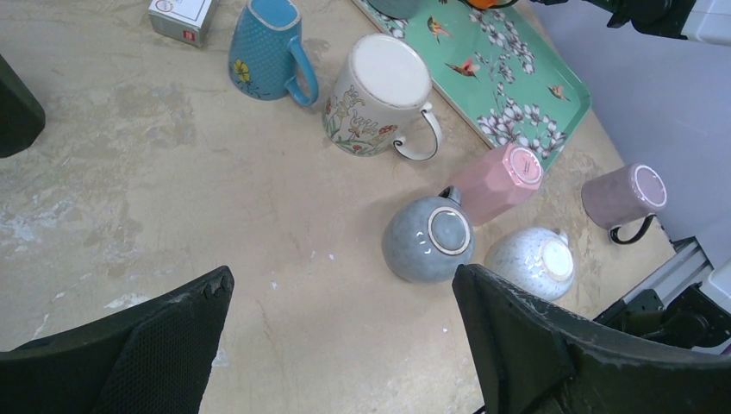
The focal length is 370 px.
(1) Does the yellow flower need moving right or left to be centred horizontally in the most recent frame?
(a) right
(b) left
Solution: a
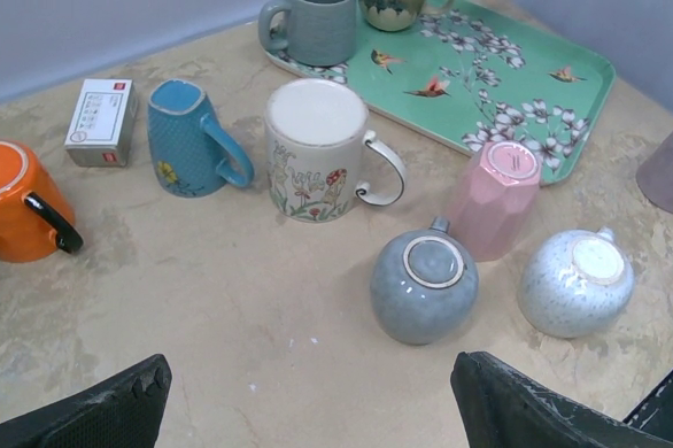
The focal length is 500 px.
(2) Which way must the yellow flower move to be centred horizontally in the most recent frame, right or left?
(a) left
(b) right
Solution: b
